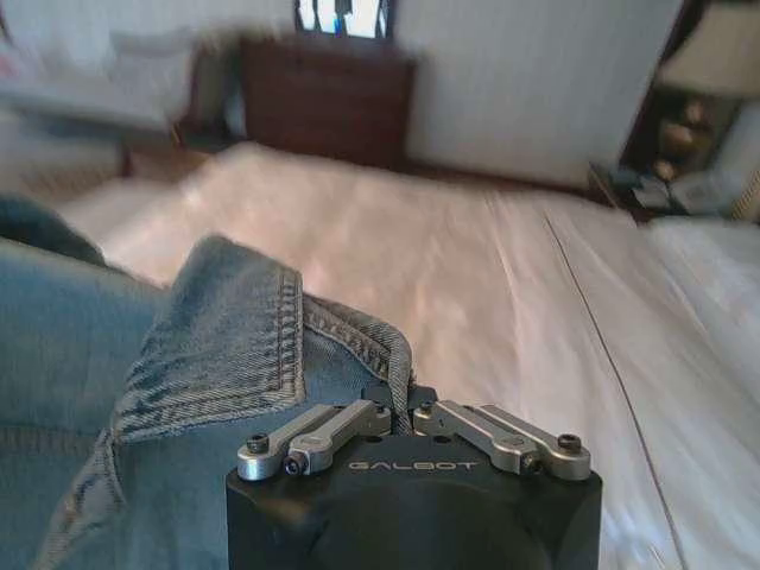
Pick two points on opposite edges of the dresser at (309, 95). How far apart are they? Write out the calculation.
Real size ≈ 113.5 cm
Edges: (242, 88), (408, 107)
Apparent size = √((408 − 242)² + (107 − 88)²) = 167 px
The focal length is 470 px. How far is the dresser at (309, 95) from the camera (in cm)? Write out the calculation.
Distance = focal length × real size ÷ apparent size = 470 × 113.5 ÷ 167 = 319.4 cm
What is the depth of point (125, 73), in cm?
351.4
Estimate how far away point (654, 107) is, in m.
3.110
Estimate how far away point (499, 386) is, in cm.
90.1
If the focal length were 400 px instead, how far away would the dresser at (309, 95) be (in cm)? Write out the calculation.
Distance = focal length × real size ÷ apparent size = 400 × 113.5 ÷ 167 = 271.9 cm
